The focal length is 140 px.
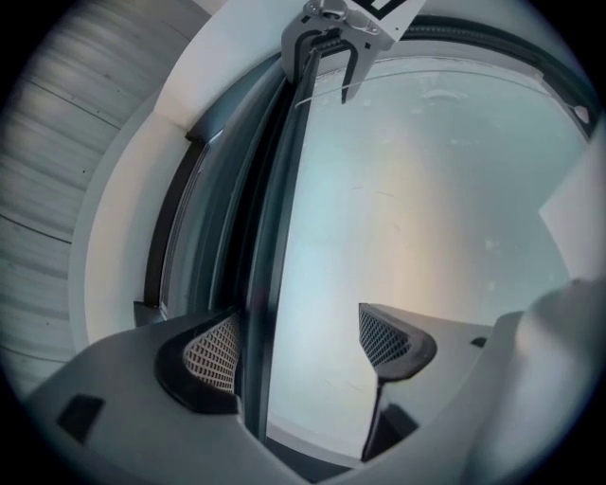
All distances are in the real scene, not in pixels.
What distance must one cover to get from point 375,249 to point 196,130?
3.015ft

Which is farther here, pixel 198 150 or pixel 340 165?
pixel 198 150

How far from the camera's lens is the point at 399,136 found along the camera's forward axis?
0.457ft

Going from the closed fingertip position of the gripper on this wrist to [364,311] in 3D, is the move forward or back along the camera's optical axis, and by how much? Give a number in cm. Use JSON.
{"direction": "back", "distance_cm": 3.2}

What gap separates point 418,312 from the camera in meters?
0.097

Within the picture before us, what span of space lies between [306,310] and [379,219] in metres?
0.122

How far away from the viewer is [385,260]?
12.2 centimetres

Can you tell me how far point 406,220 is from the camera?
0.394 ft

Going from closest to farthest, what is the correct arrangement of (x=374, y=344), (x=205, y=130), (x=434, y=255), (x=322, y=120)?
(x=374, y=344), (x=434, y=255), (x=322, y=120), (x=205, y=130)

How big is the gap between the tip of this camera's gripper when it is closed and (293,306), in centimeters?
5.2

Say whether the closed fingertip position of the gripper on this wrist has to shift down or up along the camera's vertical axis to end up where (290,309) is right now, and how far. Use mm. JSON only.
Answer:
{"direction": "down", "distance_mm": 25}

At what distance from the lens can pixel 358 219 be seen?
14.4 cm

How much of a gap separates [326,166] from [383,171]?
0.249ft

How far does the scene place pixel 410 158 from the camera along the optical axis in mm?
128

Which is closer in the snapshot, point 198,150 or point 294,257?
point 294,257

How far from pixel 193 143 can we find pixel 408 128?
3.078 ft

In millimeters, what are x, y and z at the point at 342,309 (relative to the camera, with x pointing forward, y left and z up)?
(129, -38, -67)

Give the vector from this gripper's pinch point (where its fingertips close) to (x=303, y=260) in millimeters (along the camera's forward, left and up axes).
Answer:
(52, 8, 31)

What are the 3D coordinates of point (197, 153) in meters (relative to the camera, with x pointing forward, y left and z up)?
(0.585, 0.558, 0.460)

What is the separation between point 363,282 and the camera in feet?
0.415

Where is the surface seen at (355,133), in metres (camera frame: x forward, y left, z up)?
(0.172, -0.076, 0.157)

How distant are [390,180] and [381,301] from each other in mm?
126

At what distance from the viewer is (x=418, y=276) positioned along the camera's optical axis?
0.341 feet

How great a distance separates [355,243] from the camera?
13.9 centimetres

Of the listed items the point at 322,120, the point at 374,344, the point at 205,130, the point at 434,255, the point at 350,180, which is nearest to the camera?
the point at 374,344

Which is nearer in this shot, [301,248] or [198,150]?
[301,248]
